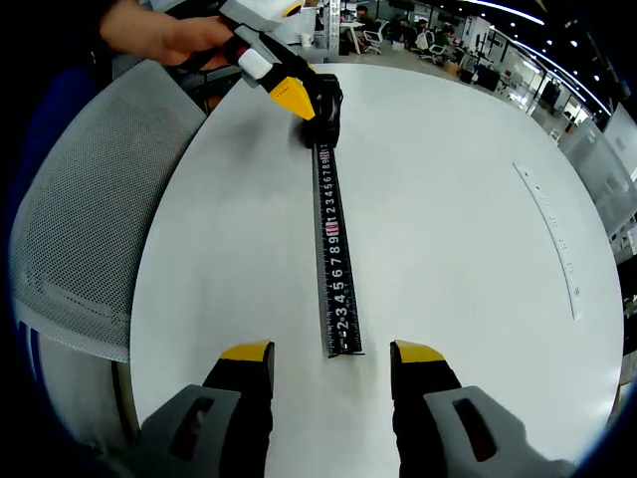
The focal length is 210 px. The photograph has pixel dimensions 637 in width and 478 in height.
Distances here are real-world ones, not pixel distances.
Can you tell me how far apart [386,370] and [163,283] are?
8.80 inches

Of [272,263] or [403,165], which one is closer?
[272,263]

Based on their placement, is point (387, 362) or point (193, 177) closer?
point (387, 362)

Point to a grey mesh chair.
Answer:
(91,229)

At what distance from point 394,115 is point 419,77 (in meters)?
0.326

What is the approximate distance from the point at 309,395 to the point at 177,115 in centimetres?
45.4

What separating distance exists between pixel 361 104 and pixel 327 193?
0.233 metres

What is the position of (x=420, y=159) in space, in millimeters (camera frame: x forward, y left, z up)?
(239, -121, 109)

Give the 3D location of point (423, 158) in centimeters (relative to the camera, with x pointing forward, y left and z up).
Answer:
(24.0, -12.6, 11.2)

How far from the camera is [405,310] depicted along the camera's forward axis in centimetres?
15.9

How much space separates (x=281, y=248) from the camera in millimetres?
184

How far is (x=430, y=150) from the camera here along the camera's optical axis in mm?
248

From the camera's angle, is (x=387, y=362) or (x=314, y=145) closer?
(x=387, y=362)

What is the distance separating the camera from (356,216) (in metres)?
0.199

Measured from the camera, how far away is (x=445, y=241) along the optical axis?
7.33 inches

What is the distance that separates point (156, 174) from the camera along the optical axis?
0.772 ft

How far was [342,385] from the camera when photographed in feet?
0.439

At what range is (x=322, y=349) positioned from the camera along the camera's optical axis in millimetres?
147
